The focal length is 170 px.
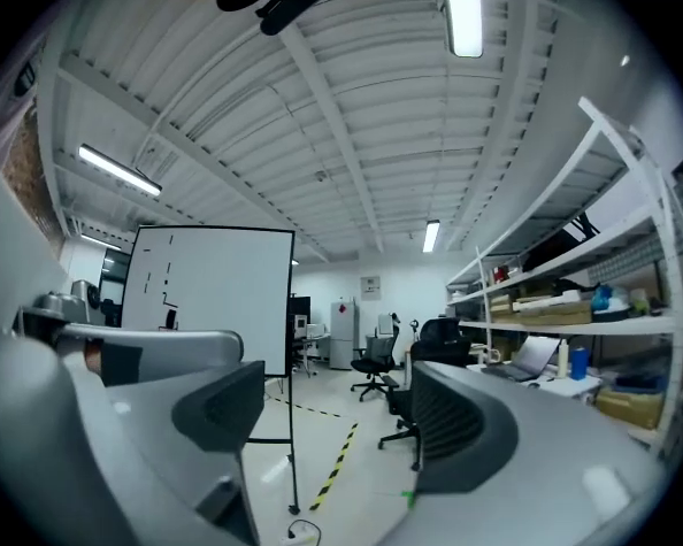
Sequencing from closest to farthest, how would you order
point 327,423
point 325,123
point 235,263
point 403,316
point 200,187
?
1. point 235,263
2. point 325,123
3. point 327,423
4. point 200,187
5. point 403,316

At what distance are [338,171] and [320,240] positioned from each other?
2.069 meters

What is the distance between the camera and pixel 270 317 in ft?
3.065

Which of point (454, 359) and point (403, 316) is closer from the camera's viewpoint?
point (454, 359)

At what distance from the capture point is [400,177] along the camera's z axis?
2.108m

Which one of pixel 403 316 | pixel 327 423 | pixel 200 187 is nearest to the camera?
pixel 327 423

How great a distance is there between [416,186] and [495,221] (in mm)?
1547

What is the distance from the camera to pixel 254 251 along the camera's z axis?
0.998m

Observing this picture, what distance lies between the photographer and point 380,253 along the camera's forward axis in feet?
14.152

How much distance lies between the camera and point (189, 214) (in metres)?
2.576

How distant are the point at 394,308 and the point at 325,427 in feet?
9.574

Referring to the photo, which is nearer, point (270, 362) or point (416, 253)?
point (270, 362)

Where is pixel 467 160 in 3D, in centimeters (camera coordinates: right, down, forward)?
(154.6, -139.4, 166.1)

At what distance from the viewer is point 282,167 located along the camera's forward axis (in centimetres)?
191.4

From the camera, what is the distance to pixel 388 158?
180.9 centimetres

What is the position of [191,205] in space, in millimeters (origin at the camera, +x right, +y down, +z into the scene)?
(-2594, -1206, 2342)

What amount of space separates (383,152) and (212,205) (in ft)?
9.099

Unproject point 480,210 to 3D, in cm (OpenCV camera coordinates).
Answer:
(250.0, -113.7, 258.3)

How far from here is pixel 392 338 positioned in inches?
95.80

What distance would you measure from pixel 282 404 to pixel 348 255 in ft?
11.999

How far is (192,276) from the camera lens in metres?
0.856

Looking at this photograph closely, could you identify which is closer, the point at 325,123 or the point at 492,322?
the point at 325,123

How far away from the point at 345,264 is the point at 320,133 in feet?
10.827
